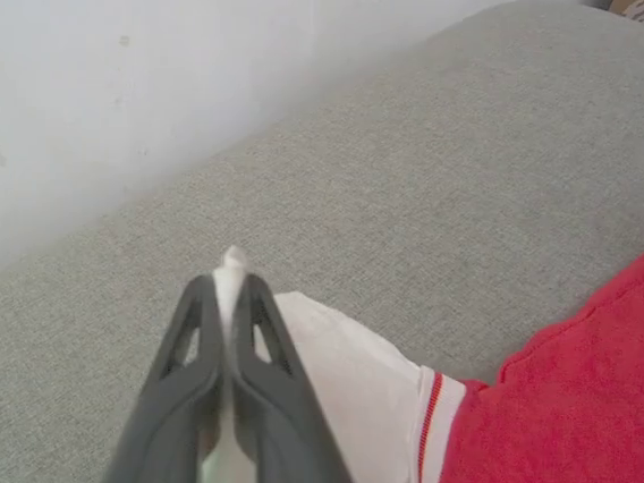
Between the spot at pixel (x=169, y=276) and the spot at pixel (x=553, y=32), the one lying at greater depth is the spot at pixel (x=553, y=32).
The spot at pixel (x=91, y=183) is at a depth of 19.2 inches.
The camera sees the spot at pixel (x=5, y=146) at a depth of 16.1 inches.
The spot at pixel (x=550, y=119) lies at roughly 16.9 inches from the camera.
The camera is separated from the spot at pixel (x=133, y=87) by 18.4 inches.
